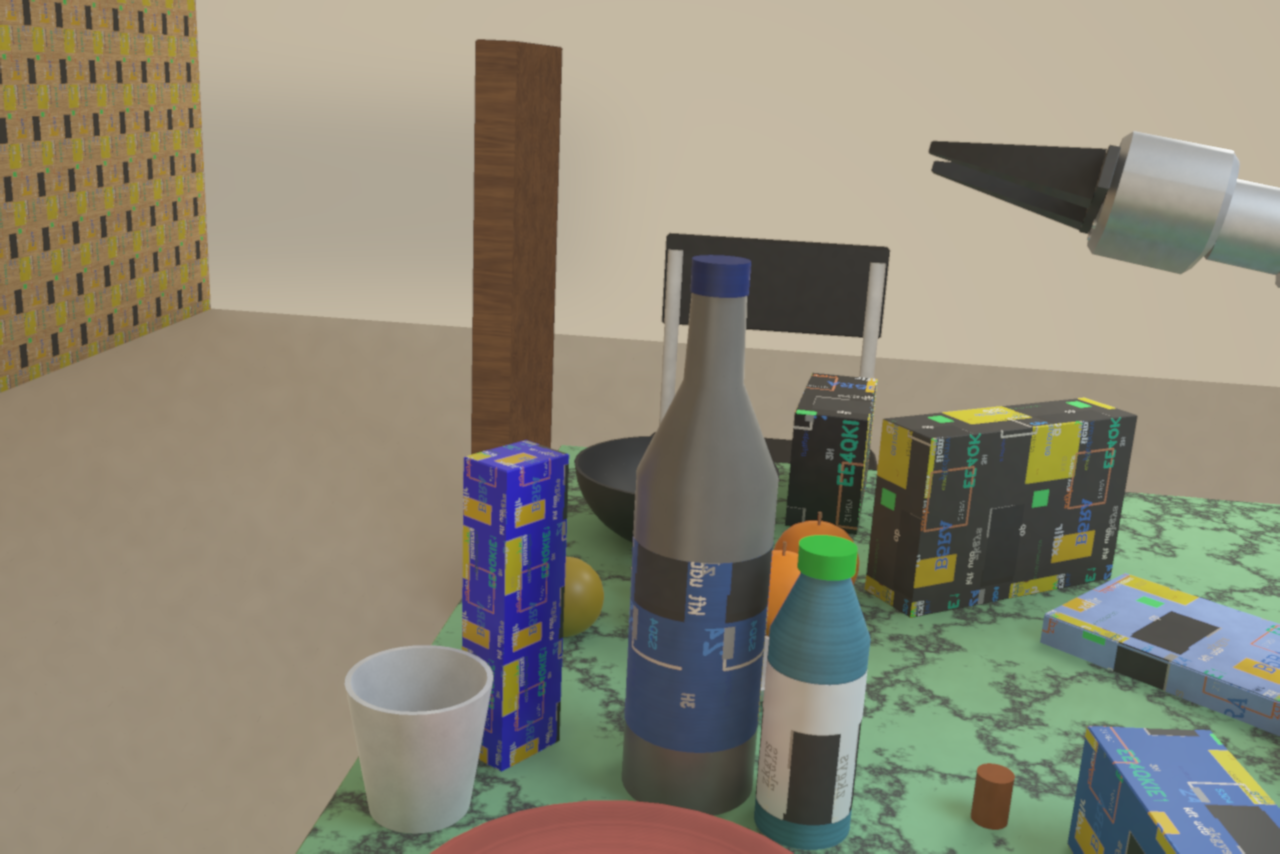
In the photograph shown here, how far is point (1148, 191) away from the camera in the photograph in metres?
0.615

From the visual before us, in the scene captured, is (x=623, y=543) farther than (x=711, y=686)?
Yes

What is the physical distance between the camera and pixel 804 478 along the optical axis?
110.5cm

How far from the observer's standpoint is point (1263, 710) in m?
0.799

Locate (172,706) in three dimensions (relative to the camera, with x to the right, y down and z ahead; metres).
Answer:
(-0.845, 0.505, 2.230)

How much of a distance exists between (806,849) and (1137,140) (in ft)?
1.325

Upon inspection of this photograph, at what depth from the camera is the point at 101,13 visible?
4.567 metres

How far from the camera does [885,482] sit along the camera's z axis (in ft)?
3.128

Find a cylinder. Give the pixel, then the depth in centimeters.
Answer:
(992, 796), 67.3 centimeters

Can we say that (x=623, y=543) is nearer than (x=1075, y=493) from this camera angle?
No

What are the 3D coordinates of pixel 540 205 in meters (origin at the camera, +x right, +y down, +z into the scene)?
(-0.205, -0.457, 2.543)

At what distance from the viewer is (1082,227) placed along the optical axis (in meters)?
0.717

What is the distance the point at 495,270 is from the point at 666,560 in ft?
5.758

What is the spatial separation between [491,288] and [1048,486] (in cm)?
153.1

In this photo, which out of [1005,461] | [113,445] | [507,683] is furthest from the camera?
[113,445]

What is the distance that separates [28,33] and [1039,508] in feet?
13.756

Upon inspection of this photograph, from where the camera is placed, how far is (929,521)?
92.2 centimetres

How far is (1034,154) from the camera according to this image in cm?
65.0
